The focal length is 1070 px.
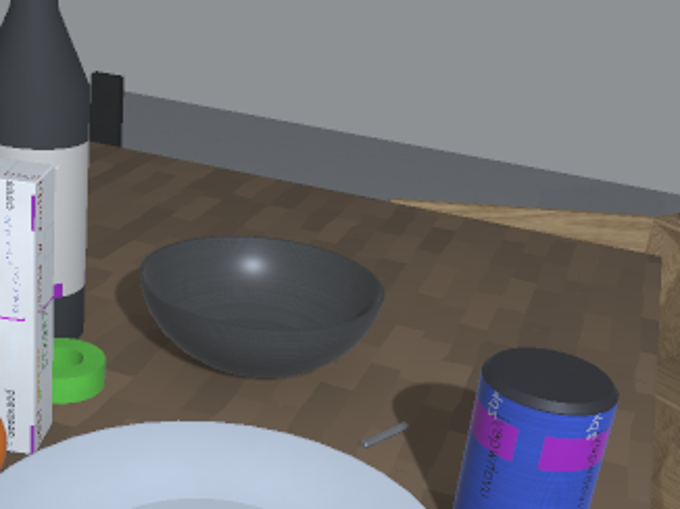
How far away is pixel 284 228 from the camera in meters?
1.088

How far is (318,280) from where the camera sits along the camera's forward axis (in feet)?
2.831

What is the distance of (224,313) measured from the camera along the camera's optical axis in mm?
848

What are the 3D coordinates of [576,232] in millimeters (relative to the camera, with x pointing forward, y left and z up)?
(1655, -360, 32)

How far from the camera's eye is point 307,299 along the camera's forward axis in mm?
861

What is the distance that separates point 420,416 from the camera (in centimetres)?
74.9

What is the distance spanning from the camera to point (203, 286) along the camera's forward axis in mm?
850

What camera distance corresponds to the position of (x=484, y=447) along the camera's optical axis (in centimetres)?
57.5

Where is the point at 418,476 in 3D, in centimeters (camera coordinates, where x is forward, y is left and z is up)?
(67.3, -5.0, -14.1)

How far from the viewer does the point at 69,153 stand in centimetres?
73.2

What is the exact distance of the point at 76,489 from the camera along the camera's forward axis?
0.589 metres
